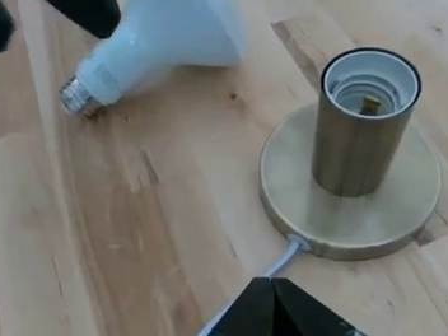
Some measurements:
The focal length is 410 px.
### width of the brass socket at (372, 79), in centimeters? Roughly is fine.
about 4 centimetres

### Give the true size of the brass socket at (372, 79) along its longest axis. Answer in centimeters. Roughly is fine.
about 7 centimetres

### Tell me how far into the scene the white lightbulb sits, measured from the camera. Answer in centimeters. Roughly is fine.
about 24 centimetres

